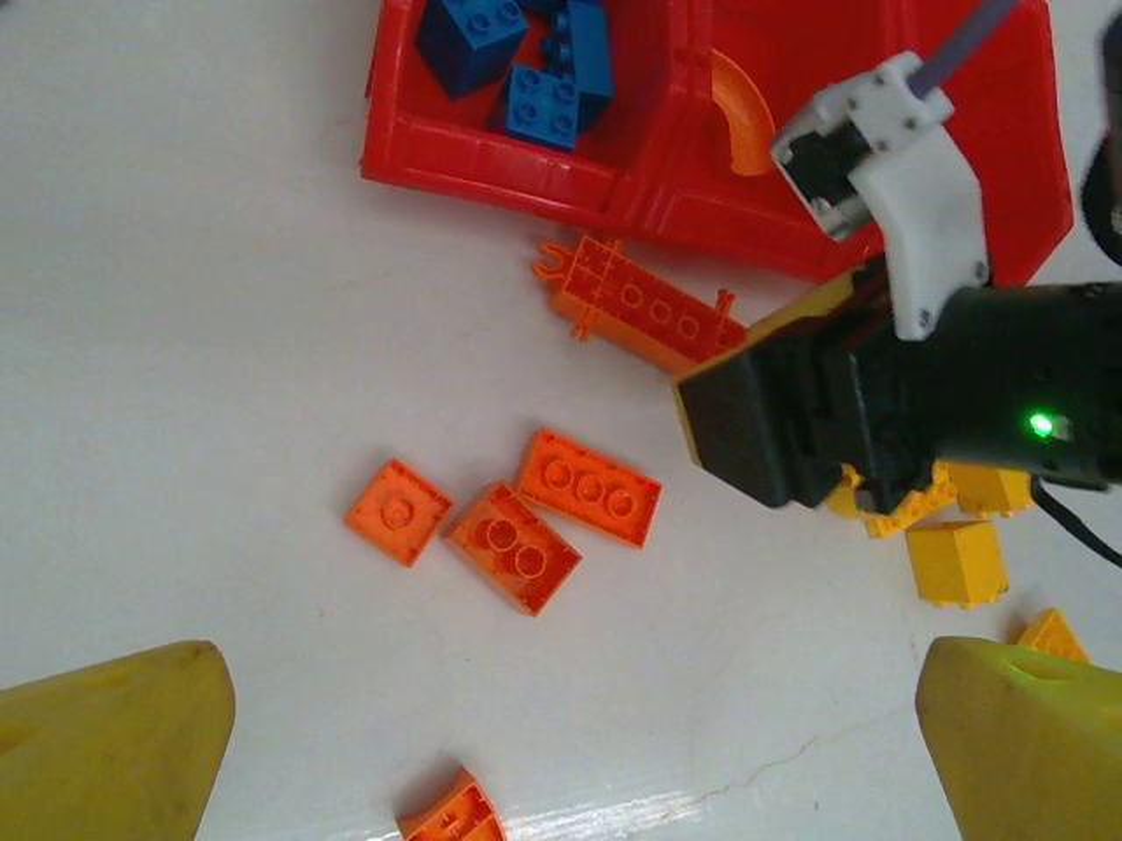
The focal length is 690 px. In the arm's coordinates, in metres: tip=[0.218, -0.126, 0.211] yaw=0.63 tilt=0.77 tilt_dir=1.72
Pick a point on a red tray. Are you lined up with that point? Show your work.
Red tray: pixel (649, 176)
Going straight down, the gripper lands at: (366, 610)
Offset right in the image: about 0.101 m
Offset up in the image: about 0.180 m
Image right, in the arm's axes = (cos(yaw), sin(yaw)) = (cos(0.63), sin(0.63)) = (0.808, 0.589)
Image up, in the arm's axes = (-sin(yaw), cos(yaw)) = (-0.589, 0.808)
Move = offset right * image right + offset up * image up = 0.101 * (0.808, 0.589) + 0.180 * (-0.589, 0.808) = (-0.024, 0.205) m
Goal = tip + move = (0.218, -0.126) + (-0.024, 0.205) = (0.194, 0.079) m
Distance to move = sqrt((-0.024)^2 + 0.205^2) = 0.206 m
Lined up (within 0.02 m)? 0.206 >= 0.02, so no
